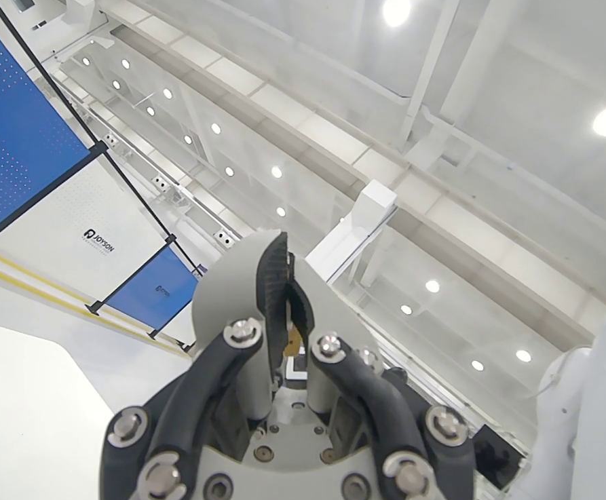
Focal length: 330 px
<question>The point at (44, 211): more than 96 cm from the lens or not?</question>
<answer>Yes.</answer>
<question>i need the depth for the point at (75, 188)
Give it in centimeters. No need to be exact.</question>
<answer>Roughly 234 cm from the viewpoint.</answer>
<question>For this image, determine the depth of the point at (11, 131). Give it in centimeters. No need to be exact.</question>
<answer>Somewhere near 180 cm.</answer>
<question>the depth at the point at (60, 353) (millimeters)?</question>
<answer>I'd say 634 mm.</answer>
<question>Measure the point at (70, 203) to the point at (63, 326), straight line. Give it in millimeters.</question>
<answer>Looks like 932 mm.</answer>
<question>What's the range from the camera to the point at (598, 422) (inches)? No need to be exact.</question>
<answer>The depth is 9 in.</answer>
